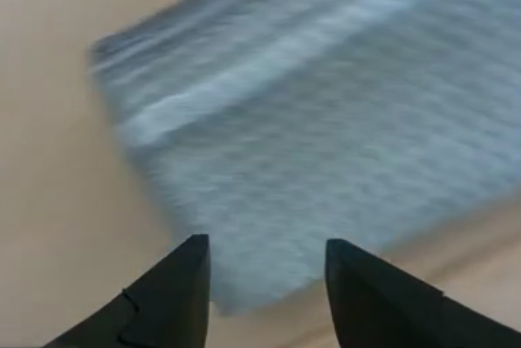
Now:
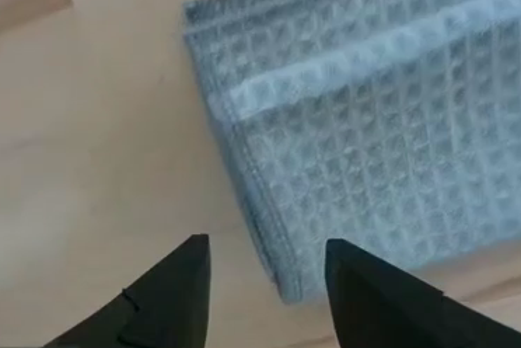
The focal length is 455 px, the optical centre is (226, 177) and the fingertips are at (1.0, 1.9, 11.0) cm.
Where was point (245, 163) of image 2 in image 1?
[157, 184]
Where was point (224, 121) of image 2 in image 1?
[135, 147]
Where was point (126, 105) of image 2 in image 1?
[50, 149]
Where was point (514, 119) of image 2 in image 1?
[407, 110]
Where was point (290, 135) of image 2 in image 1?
[196, 152]
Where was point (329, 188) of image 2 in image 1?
[244, 198]
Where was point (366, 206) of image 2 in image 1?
[286, 211]
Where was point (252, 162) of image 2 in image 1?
[163, 182]
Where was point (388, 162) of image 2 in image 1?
[299, 165]
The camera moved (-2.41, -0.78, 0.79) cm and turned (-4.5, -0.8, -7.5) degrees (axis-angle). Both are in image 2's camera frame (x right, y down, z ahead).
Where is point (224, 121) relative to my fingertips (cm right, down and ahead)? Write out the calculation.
Same point in image 1: (135, 147)
Lens distortion: small
Corrected for the turn = (135, 147) rotated by (4.5, 0.8, 7.5) degrees = (148, 100)
Shift in x = 148 − 224 = -76 px
Pixels from centre = 148 − 226 = -78 px
Depth = (focal length × move right − pixels from centre × move ahead) / shift = (455 × (-2.41) − (-78) × 0.79) / (-76) = (-1096.55 − (-61.62)) / (-76) = -1034.93 / (-76) = 13.6 cm
Right of the camera = (x − centre x) × depth / focal length = (224 − 226) × 13.6 / 455 = -0.1 cm
Down from the camera = (y − centre y) × depth / focal length = (121 − 177) × 13.6 / 455 = -1.7 cm
Offset = (right, down, depth) − fingertips = (-0.1, -1.7, 13.6) − (1.0, 1.9, 11.0) = (-1.1, -3.6, 2.6) cm
Between the fingers? no
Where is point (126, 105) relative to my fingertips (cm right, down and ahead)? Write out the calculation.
Same point in image 1: (50, 149)
Lens distortion: small
Corrected for the turn = (50, 149) rotated by (4.5, 0.8, 7.5) degrees = (63, 91)
Shift in x = 63 − 126 = -63 px
Pixels from centre = 63 − 226 = -163 px
Depth = (focal length × move right − pixels from centre × move ahead) / shift = (455 × (-2.41) − (-163) × 0.79) / (-63) = (-1096.55 − (-128.77)) / (-63) = -967.78 / (-63) = 15.4 cm
Right of the camera = (x − centre x) × depth / focal length = (126 − 226) × 15.4 / 455 = -3.4 cm
Down from the camera = (y − centre y) × depth / focal length = (105 − 177) × 15.4 / 455 = -2.4 cm
Offset = (right, down, depth) − fingertips = (-3.4, -2.4, 15.4) − (1.0, 1.9, 11.0) = (-4.4, -4.3, 4.4) cm
Between the fingers? no
